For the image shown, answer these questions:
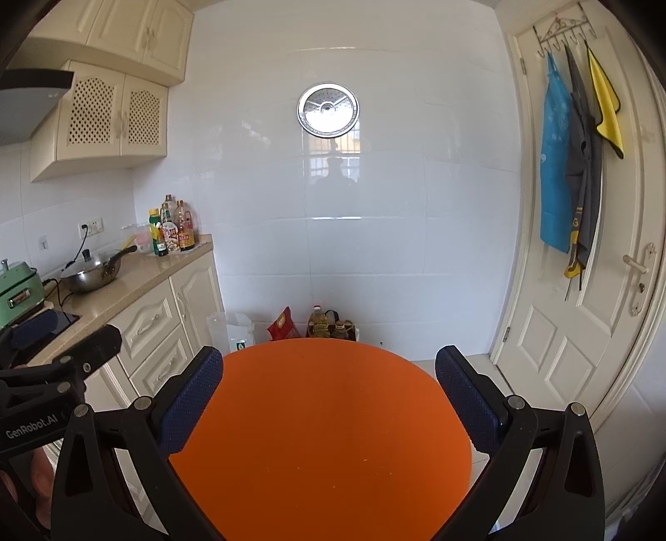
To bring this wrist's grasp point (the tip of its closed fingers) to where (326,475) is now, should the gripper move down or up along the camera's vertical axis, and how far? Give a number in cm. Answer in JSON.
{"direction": "down", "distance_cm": 26.5}

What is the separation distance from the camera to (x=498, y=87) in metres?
0.908

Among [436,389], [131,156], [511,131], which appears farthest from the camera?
[511,131]

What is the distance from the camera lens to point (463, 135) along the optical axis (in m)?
1.054

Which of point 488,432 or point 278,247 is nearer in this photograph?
point 488,432

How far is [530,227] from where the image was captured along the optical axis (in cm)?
105.2

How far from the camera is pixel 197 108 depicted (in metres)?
1.063

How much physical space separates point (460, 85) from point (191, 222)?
1.663m

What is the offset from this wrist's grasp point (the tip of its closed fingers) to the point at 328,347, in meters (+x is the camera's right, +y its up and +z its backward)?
(0.003, -0.145, -0.482)

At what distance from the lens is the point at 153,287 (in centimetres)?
84.6

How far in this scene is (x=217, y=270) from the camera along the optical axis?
139.8cm

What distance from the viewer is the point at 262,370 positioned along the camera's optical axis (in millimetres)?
531

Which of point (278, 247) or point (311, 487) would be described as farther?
point (278, 247)

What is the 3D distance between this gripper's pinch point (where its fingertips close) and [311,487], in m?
0.312

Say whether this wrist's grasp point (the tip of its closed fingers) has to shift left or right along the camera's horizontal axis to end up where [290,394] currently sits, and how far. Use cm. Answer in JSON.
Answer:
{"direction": "left", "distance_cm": 7.2}

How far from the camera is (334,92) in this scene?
1020 millimetres

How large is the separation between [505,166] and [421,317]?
40.25 inches

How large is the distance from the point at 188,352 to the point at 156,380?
10.45 inches

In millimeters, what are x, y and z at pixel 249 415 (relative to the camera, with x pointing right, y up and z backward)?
(-143, -263, -409)

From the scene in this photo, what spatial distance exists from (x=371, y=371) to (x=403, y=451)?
0.212 meters

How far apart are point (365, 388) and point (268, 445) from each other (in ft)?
0.728

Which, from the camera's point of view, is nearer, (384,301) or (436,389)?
(436,389)

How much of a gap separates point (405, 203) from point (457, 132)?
49.7cm

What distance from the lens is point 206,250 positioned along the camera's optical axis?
1281mm

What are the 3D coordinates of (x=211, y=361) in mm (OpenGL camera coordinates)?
(-51, -39, -101)

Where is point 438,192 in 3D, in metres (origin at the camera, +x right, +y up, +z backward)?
(0.573, 0.413, -1.180)

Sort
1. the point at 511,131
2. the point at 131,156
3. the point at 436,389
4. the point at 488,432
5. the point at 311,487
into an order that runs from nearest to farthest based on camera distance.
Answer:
the point at 488,432 → the point at 311,487 → the point at 436,389 → the point at 131,156 → the point at 511,131
